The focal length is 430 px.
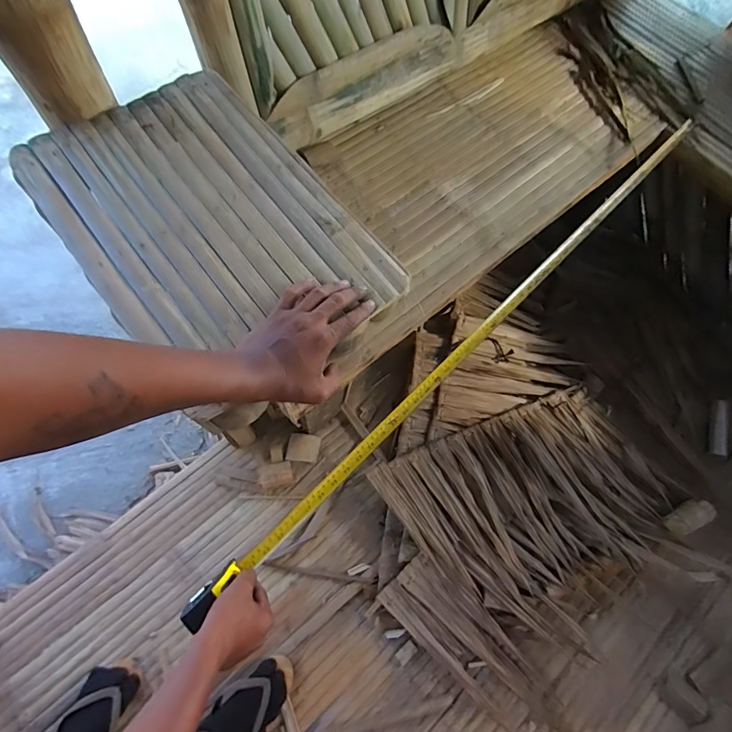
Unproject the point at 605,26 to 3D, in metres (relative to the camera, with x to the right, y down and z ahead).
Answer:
(0.641, -0.905, 1.160)

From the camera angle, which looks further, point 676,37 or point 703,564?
point 676,37

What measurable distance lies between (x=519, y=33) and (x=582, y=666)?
5.127ft

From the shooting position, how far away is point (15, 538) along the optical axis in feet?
4.325

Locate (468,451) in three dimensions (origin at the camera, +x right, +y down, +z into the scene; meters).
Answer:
(0.264, 0.220, 1.117)

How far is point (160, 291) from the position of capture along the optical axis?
1.584 ft

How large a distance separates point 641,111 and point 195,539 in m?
1.518

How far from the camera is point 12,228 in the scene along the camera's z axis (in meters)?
1.717

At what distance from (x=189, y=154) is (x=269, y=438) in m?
0.758

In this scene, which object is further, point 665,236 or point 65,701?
point 665,236

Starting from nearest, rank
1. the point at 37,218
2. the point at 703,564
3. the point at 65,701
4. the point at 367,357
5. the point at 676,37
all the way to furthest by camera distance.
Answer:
1. the point at 367,357
2. the point at 65,701
3. the point at 703,564
4. the point at 676,37
5. the point at 37,218

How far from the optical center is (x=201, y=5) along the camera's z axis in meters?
0.646

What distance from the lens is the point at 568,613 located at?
1.047 m

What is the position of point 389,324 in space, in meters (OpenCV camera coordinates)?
(0.043, -0.077, 0.802)

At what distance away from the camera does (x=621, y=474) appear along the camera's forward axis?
3.786 ft

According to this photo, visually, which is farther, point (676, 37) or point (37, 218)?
point (37, 218)

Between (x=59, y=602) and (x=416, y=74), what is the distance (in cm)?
144.2

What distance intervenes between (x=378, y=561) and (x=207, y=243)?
0.847 m

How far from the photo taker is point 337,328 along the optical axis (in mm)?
452

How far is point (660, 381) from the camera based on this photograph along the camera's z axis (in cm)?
129.9

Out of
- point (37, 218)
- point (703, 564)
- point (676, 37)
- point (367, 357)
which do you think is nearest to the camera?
point (367, 357)

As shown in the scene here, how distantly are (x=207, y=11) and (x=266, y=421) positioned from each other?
0.858 metres

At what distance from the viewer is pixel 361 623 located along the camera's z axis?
101.6 centimetres
